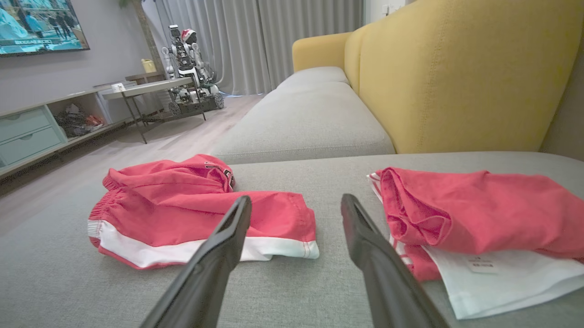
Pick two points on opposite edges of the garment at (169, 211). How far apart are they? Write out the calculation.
Physical size ~ 25.7 cm
Edge pixels: (89, 216), (305, 203)
Apparent size = sqrt((305 - 89)**2 + (216 - 203)**2) = 216 px
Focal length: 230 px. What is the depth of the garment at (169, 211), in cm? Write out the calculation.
Distance = focal length * physical size / apparent size = 230 * 25.7 / 216 = 27.4 cm
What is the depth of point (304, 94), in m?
1.097
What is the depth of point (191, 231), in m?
0.264
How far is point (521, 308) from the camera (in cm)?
16.8
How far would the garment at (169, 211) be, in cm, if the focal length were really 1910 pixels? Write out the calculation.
Distance = focal length * physical size / apparent size = 1910 * 25.7 / 216 = 227.3 cm
